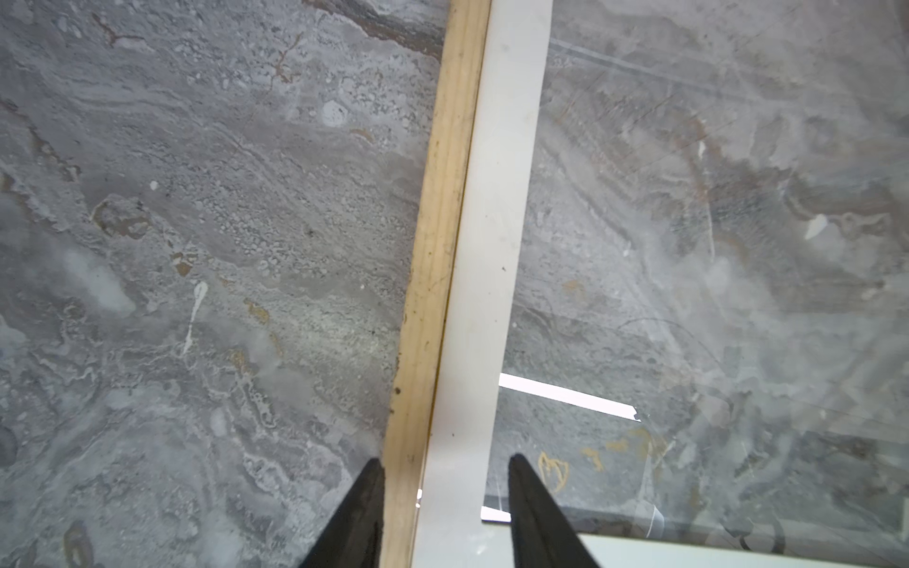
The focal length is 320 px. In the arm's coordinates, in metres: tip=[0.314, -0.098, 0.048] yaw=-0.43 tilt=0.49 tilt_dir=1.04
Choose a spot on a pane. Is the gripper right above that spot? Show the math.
Pane: pixel (711, 290)
Spot straight below the gripper: (437, 430)
Error right in the image ~ 0.121 m
Error up in the image ~ 0.053 m
Image right, in the arm's axes = (cos(yaw), sin(yaw)) = (cos(-0.43), sin(-0.43)) = (0.909, -0.417)
Image up, in the arm's axes = (-sin(yaw), cos(yaw)) = (0.417, 0.909)
Move = error right * image right + error up * image up = 0.121 * (0.909, -0.417) + 0.053 * (0.417, 0.909) = (0.132, -0.002) m
Goal = tip + move = (0.314, -0.098) + (0.132, -0.002) = (0.446, -0.100) m
Distance to move = sqrt(0.132**2 + (-0.002)**2) = 0.132 m
Lined up (within 0.02 m)? 0.132 >= 0.02, so no
